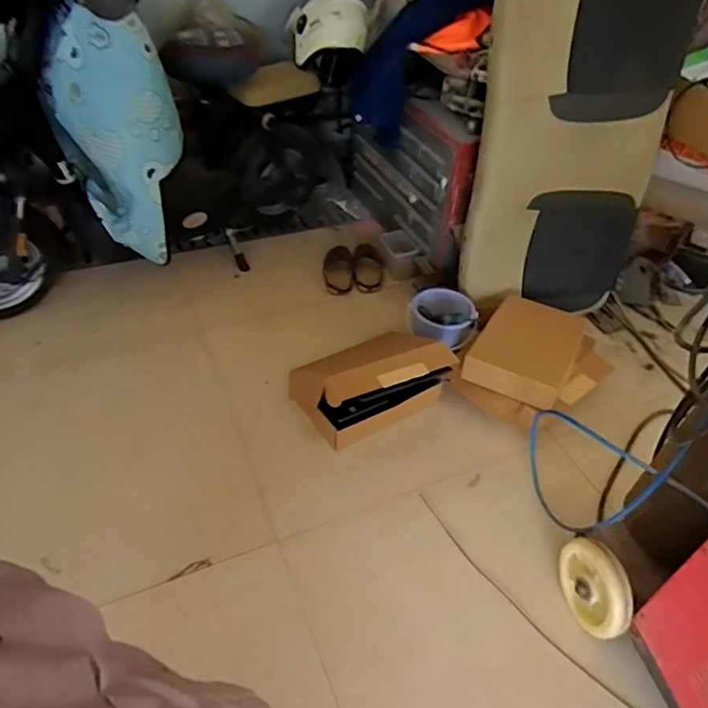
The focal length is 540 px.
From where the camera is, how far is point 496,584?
3.896 ft

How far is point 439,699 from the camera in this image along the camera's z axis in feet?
3.217

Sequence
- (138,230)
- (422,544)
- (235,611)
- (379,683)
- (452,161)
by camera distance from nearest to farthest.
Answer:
1. (379,683)
2. (235,611)
3. (422,544)
4. (138,230)
5. (452,161)

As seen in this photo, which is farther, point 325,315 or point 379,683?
point 325,315

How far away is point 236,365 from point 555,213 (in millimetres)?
1072

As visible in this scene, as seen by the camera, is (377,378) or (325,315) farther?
(325,315)

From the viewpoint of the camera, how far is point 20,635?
0.206m

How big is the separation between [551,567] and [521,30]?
129.1 cm

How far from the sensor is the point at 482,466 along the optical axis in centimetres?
142.9

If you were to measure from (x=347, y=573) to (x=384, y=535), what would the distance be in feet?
0.424

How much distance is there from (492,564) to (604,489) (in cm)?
38.3

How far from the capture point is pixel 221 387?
1557mm

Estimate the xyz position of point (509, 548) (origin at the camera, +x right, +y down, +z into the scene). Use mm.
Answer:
(375, 471, 1264)

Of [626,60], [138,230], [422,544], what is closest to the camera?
[422,544]

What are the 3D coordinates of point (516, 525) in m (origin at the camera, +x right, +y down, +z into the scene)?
(0.404, 0.427, 1.306)

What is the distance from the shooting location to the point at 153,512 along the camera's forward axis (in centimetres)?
135.5

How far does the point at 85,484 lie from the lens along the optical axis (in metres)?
1.404

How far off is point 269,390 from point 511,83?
1.045 metres

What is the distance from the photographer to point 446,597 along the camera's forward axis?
3.740 feet

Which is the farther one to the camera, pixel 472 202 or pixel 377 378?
pixel 472 202

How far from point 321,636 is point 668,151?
165.9 centimetres

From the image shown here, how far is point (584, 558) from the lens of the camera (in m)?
1.103

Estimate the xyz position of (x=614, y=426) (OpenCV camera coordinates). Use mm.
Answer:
(766, 215, 1547)
